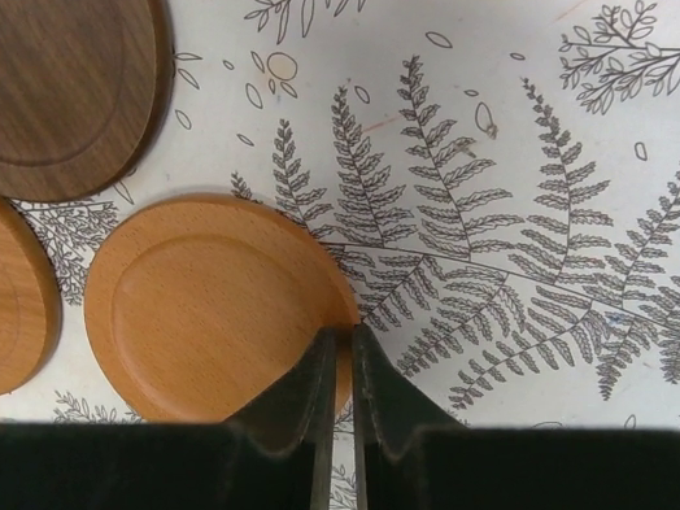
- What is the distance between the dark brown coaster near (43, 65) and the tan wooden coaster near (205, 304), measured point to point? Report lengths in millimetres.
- About 78mm.
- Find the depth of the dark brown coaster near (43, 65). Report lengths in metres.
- About 0.139m.
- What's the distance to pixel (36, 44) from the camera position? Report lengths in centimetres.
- About 13.7cm.
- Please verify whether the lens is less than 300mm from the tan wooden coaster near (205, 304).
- Yes.
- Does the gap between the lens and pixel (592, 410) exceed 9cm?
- Yes.
